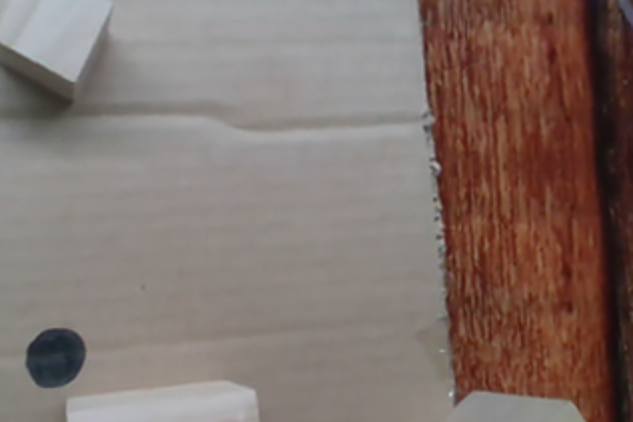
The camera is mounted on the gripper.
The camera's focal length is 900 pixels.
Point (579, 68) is 0.0 cm above the tabletop.
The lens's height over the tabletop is 34.7 cm.
